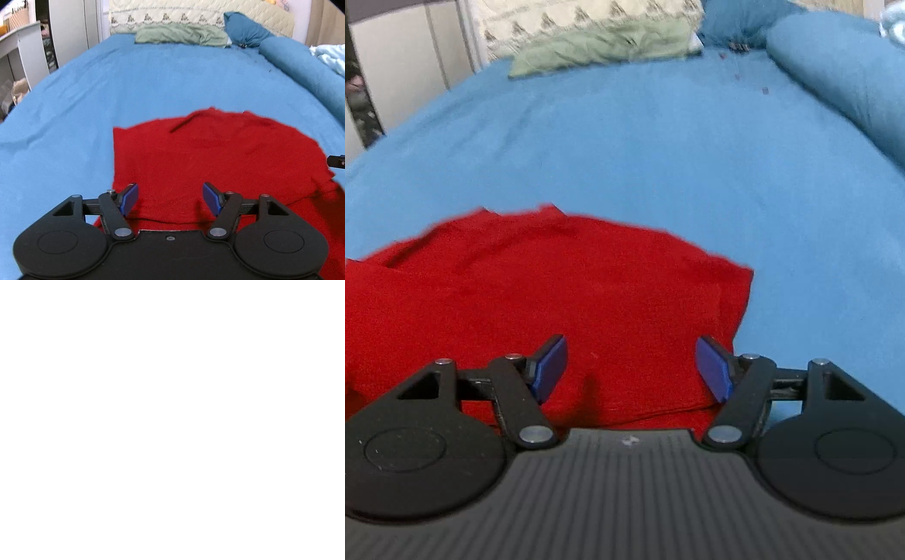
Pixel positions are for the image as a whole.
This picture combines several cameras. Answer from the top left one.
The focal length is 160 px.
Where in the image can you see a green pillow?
[180, 37]

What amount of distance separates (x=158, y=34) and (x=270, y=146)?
0.977 metres

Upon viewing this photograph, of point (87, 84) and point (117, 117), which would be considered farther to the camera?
point (87, 84)

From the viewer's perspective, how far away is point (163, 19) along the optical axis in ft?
3.331

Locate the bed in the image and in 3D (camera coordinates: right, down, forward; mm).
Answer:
(150, 85), at (-53, -171, 392)

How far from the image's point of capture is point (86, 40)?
1.039 metres

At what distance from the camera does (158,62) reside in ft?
1.766

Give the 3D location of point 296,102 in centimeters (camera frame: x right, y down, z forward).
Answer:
(43.4, -16.9, 40.6)

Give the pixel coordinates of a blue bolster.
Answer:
(302,64)

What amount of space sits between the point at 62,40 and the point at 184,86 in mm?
1064

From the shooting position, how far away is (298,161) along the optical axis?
0.220 meters

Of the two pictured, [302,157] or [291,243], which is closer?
[291,243]

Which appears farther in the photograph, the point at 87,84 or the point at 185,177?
the point at 87,84

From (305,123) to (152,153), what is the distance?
424 mm

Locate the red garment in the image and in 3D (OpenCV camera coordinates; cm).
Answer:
[215, 155], at (6.5, 0.6, 22.8)

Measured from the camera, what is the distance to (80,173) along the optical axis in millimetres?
203

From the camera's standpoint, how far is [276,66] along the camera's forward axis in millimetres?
681

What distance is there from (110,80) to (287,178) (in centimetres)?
49.4

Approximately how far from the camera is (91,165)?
215 millimetres

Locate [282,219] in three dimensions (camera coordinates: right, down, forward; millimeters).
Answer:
(56, 34, 61)

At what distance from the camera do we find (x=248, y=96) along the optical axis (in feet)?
1.263
